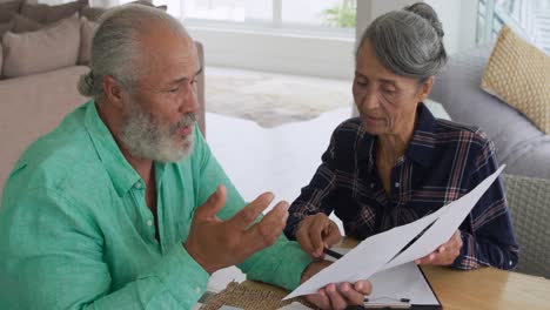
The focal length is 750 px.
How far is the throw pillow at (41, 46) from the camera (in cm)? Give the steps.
Edge pixels: (2, 57), (80, 38)
Actual size ≈ 38.5 cm
Size in pixels = √((80 - 2)² + (57 - 38)²) = 80 px
Distance from the camera = focal length × actual size / size in pixels = 750 × 38.5 / 80 = 360.9 cm
